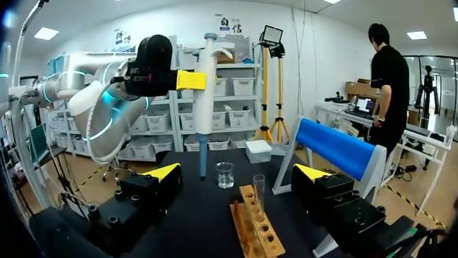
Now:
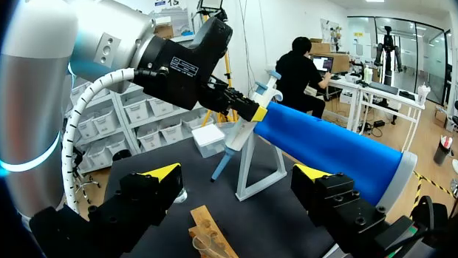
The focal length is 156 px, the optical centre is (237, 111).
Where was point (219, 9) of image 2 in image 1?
[278, 43]
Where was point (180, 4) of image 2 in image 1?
[243, 32]
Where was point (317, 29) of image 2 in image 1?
[366, 70]
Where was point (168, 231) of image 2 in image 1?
[211, 205]
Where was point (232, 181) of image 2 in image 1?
[270, 181]
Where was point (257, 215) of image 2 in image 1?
[284, 206]
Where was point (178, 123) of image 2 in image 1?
[226, 140]
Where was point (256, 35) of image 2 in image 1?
[309, 72]
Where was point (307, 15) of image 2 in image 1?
[357, 54]
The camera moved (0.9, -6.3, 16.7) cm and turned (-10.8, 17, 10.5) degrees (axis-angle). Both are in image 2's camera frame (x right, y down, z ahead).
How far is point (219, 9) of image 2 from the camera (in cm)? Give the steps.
In image 1: (278, 43)
Lens distortion: too large to triangulate
Depth ≈ 153.9 cm
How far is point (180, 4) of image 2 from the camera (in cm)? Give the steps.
In image 1: (243, 32)
Lens distortion: too large to triangulate
Depth ≈ 179.4 cm
